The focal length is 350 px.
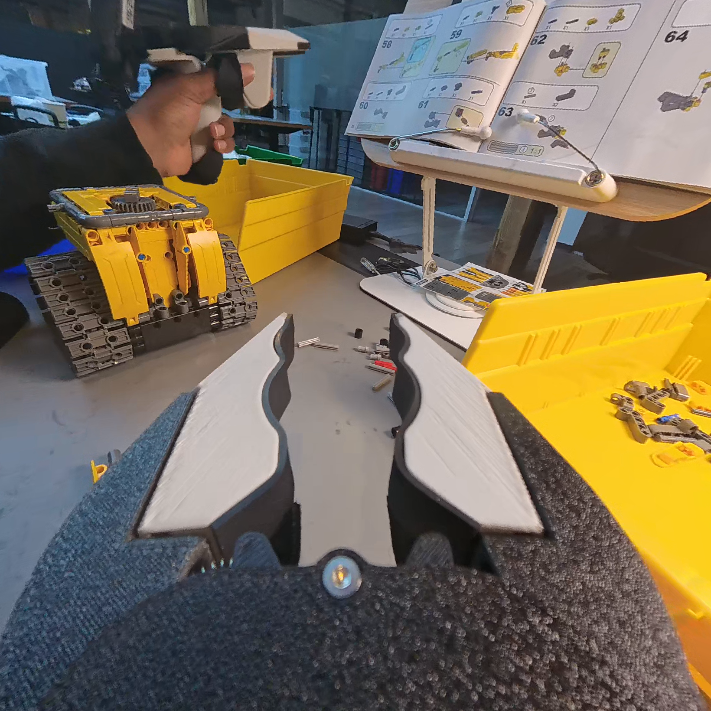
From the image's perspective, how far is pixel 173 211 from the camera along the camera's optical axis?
0.251m

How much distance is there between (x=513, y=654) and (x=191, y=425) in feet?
0.236

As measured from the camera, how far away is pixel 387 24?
391 mm

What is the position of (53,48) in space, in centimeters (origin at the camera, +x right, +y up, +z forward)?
(-380.0, 386.0, 423.5)

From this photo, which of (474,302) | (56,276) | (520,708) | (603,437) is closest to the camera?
(520,708)

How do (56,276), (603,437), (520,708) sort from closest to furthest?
(520,708), (56,276), (603,437)

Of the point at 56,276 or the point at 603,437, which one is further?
the point at 603,437

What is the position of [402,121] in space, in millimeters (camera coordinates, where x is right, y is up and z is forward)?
(49, 243, 361)

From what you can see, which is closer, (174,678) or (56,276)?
(174,678)

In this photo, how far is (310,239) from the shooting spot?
0.515m

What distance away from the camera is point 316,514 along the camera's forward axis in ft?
0.639

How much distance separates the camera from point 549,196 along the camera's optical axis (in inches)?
11.74

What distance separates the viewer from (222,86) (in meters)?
0.326

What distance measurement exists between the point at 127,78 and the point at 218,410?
39.8cm

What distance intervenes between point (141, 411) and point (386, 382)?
187 mm

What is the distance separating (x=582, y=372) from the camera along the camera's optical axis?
289 millimetres

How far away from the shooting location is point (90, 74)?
158.69 inches

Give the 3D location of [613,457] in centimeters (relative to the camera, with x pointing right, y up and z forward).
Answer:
(18.0, -7.1, 25.2)

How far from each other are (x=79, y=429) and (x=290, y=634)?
24.6 cm

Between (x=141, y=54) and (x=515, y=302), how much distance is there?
377 millimetres

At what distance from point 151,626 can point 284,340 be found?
0.084 meters

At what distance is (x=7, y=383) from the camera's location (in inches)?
9.74
